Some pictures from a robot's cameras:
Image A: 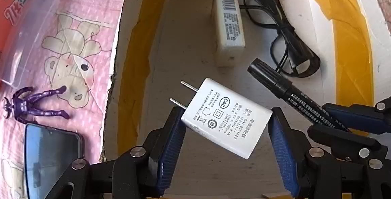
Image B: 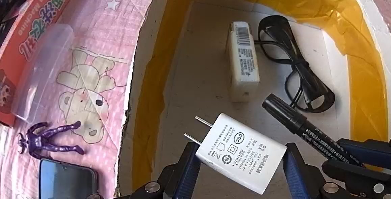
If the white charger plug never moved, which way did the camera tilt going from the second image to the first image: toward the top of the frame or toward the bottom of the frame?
toward the bottom of the frame

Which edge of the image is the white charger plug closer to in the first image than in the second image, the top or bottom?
top

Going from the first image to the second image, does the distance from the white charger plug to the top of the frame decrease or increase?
increase

